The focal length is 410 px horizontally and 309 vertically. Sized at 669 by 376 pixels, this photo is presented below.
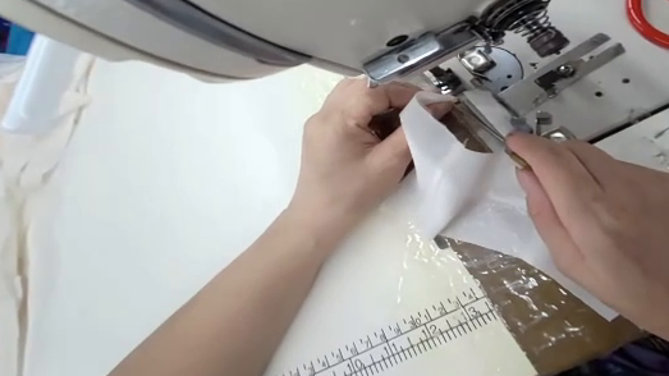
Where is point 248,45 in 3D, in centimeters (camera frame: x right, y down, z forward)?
(-2.1, -4.6, 10.2)

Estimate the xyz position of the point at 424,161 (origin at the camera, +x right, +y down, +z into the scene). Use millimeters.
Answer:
(48, -18, 224)

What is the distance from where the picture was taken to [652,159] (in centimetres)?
18.5

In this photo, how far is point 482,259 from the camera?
0.235 meters

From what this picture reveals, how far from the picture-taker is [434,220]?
24.1cm

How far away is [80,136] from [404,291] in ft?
1.227

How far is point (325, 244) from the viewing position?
0.254 metres

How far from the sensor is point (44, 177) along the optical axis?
1.572 ft

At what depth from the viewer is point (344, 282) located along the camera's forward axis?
28.6 cm

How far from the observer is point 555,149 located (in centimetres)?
16.3

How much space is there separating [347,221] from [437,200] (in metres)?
0.051

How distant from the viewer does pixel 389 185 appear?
9.33 inches

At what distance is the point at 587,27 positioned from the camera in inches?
8.31

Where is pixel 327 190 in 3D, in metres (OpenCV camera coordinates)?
(-0.002, 0.001, 0.235)
